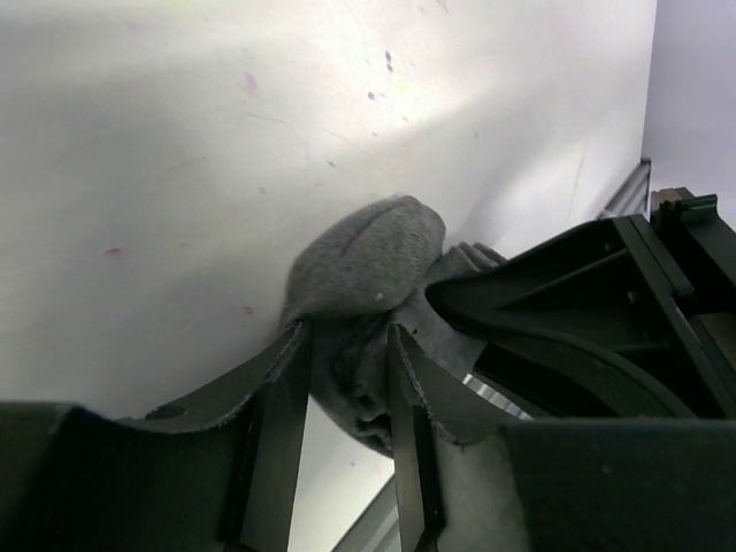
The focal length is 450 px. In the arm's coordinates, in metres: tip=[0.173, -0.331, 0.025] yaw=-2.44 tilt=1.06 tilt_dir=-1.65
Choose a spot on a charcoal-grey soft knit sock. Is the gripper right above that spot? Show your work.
Charcoal-grey soft knit sock: pixel (363, 275)
Spot straight below the gripper: (332, 327)
Error right in the image ≈ 0.011 m
Error up in the image ≈ 0.017 m
Image right, in the arm's axes = (cos(yaw), sin(yaw)) = (cos(-2.44), sin(-2.44)) = (-0.764, -0.645)
Image up, in the arm's axes = (-sin(yaw), cos(yaw)) = (0.645, -0.764)
Move = error right × image right + error up × image up = 0.011 × (-0.764, -0.645) + 0.017 × (0.645, -0.764) = (0.003, -0.020) m
New position = tip + move = (0.173, -0.331) + (0.003, -0.020) = (0.176, -0.351) m
Length of the move = √(0.003² + (-0.020)²) = 0.02022 m
Lined up (within 0.02 m)? 0.02022 ≥ 0.02, so no
